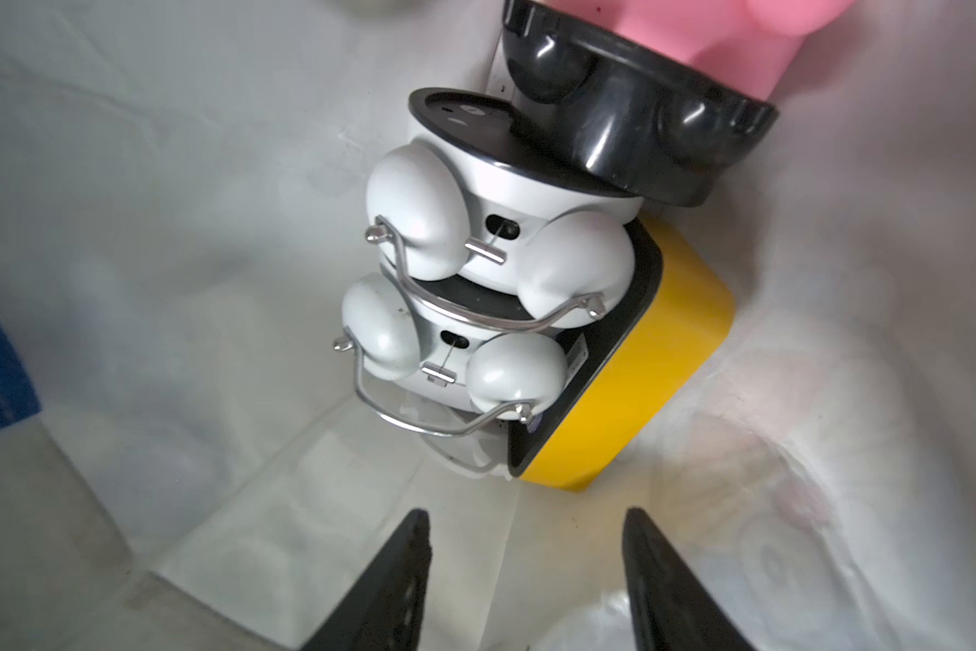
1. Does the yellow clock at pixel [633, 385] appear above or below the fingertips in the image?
Above.
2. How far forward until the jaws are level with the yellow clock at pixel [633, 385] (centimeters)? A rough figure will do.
About 6 centimeters.
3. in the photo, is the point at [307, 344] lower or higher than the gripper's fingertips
Higher.
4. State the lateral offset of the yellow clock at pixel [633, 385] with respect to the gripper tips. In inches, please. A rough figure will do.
Right by 2 inches.
